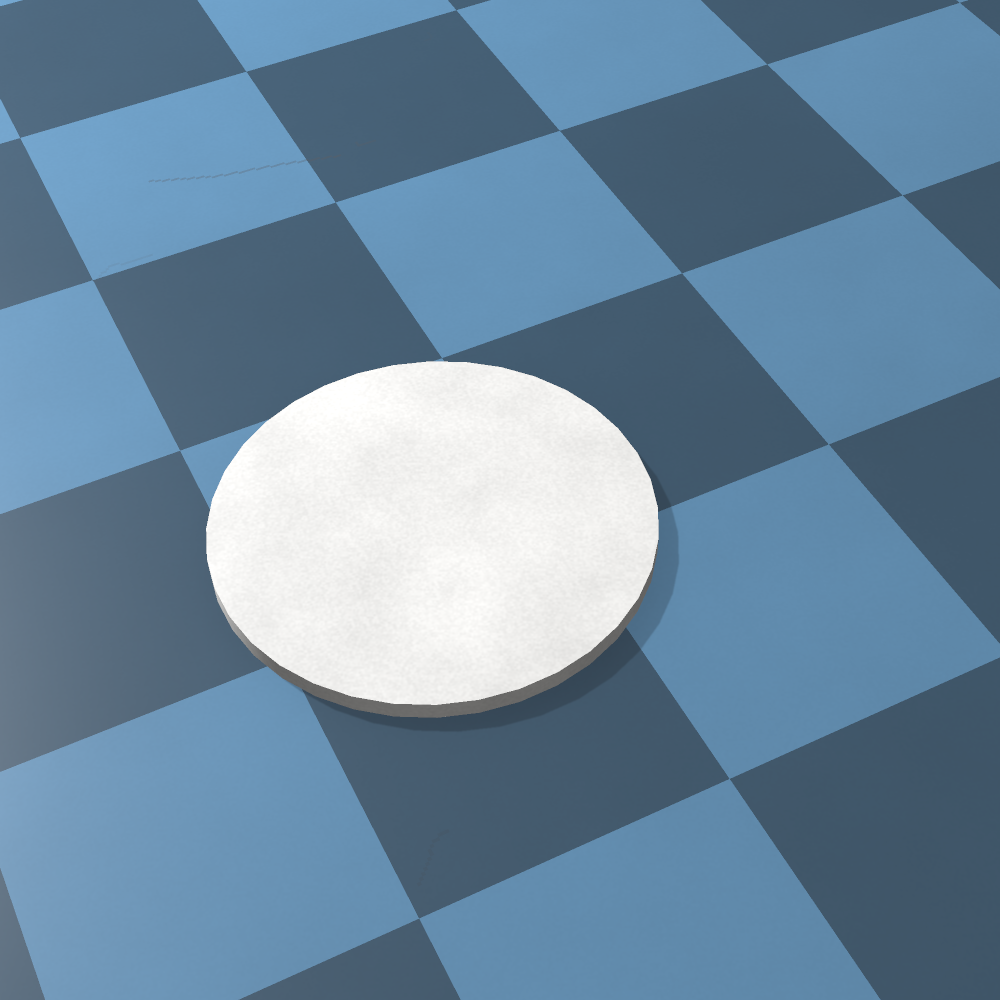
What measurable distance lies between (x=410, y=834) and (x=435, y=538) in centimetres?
6.3

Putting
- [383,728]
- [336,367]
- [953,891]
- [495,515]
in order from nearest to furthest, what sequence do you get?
[953,891] < [383,728] < [495,515] < [336,367]

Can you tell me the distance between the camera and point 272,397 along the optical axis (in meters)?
0.368

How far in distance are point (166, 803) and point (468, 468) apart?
0.296 ft

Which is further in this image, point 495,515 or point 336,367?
point 336,367

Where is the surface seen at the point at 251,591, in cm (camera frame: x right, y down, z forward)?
(-4.7, 1.7, 32.9)

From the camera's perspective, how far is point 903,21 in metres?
0.455

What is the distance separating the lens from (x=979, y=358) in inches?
14.63

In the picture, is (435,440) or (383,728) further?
(435,440)

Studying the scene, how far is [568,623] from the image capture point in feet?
1.056

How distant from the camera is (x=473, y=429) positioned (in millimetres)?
355

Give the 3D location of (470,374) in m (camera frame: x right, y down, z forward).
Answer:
(-0.006, -0.026, 0.366)

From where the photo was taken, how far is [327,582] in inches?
12.97

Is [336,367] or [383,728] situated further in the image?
[336,367]

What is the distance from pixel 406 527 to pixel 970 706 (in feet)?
0.360

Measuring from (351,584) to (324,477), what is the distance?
2.8 cm

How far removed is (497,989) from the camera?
0.279 m

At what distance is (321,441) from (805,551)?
0.099m

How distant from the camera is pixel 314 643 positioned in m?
0.320

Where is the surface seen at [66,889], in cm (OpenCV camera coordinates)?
(-7.2, 6.5, 29.2)

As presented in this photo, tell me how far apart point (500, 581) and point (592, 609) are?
0.018 meters

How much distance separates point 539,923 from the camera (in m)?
0.286

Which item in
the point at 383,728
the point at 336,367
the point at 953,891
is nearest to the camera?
the point at 953,891
